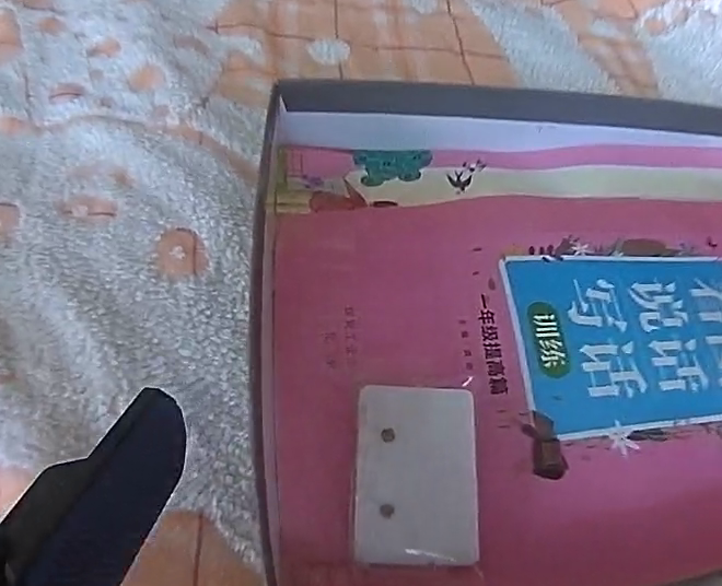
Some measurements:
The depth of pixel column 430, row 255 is 28.2 cm.
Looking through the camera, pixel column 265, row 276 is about 24.4 cm away.
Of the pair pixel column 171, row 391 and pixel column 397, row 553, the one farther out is pixel column 171, row 391.
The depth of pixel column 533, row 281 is 27.6 cm.
